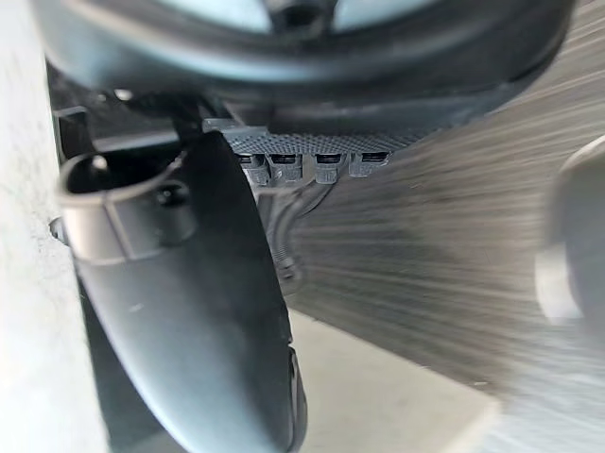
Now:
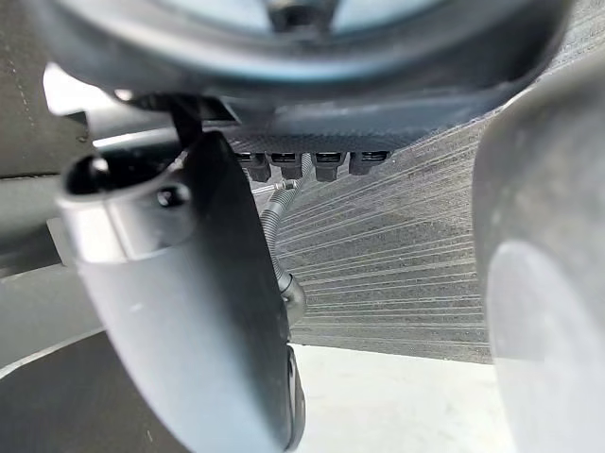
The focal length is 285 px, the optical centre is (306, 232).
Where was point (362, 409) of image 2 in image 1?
[333, 380]
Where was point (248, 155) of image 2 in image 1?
on the gripper
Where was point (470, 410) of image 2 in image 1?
[416, 409]
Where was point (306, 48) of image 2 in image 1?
on the gripper
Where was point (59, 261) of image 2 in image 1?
hidden
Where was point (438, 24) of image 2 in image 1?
on the gripper
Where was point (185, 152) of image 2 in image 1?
on the gripper
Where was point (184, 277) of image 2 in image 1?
on the gripper
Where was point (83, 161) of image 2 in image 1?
on the gripper
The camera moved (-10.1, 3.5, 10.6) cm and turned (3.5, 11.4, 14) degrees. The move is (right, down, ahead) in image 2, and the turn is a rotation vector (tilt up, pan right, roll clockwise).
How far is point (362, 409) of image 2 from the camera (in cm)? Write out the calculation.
Same point in image 1: (333, 380)
Lens distortion: small
Corrected for the turn = (333, 380) rotated by (-3.5, -11.4, -14) degrees = (315, 396)
Parallax in x = 315 − 362 = -47 px
Pixels from centre = 315 − 306 = 9 px
Depth = (focal length × move right − pixels from centre × move ahead) / parallax = (285 × (-10.1) − 9 × 10.6) / (-47) = (-2878.5 − 95.4) / (-47) = -2973.9 / (-47) = 63.3 cm
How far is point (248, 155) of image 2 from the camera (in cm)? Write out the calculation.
Same point in image 1: it moves with the camera, so can't triangulate
Depth by eye ≈ 9.8 cm
